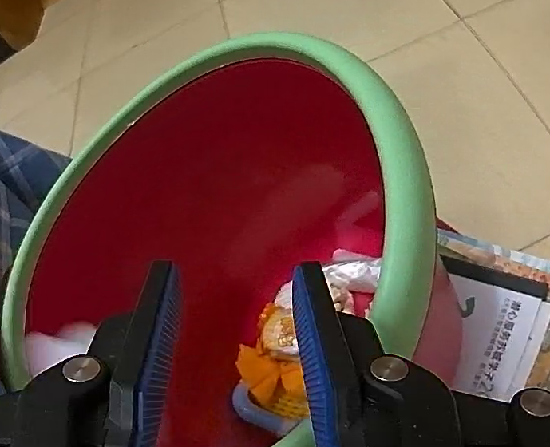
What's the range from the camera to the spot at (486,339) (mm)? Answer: Approximately 372 millimeters.
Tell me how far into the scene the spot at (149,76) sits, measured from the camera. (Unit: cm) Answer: Somewhere near 125.3 centimeters.
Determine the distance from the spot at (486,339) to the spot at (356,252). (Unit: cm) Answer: Approximately 13.9 centimeters.
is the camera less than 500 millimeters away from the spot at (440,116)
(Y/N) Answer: N
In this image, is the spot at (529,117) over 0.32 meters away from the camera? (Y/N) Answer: Y
